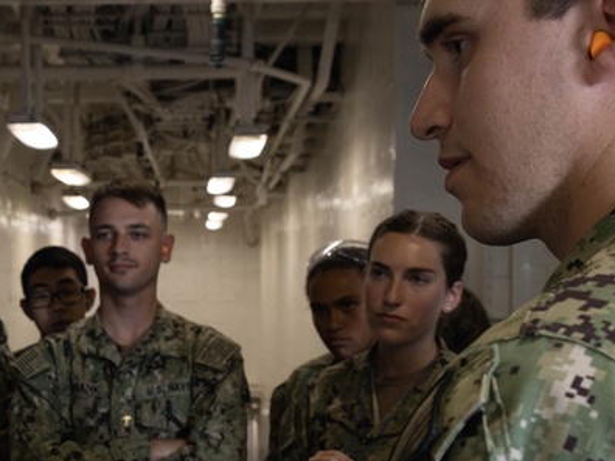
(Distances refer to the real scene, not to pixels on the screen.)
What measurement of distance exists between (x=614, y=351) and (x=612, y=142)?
0.93 feet

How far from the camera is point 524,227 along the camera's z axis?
107 centimetres

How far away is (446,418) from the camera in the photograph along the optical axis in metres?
0.84

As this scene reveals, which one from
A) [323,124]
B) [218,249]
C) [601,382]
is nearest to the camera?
[601,382]

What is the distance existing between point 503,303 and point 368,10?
8.16 ft

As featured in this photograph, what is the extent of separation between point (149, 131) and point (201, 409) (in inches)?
358

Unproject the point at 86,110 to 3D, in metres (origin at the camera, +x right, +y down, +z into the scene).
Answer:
(-2.82, -1.53, 10.62)

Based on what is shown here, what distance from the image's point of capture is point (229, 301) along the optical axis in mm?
16998

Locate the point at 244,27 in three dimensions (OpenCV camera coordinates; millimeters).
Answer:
(-510, -1534, 6670)

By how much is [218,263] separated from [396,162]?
12.4 meters

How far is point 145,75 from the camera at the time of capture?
7.24 meters

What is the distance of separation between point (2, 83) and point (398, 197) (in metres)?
4.77

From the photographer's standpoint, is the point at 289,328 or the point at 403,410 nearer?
the point at 403,410

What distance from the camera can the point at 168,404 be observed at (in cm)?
262

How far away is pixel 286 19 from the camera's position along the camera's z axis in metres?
7.40

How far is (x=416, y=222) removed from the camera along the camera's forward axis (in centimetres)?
268

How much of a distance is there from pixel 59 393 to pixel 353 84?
489cm

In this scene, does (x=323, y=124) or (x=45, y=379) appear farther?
(x=323, y=124)

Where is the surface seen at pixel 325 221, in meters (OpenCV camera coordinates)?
(0.15, -0.08, 8.75)

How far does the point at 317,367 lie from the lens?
295cm

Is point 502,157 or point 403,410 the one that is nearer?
point 502,157

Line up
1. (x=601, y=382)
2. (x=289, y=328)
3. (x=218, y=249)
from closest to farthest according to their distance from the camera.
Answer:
(x=601, y=382) < (x=289, y=328) < (x=218, y=249)

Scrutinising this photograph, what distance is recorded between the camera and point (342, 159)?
7.68m
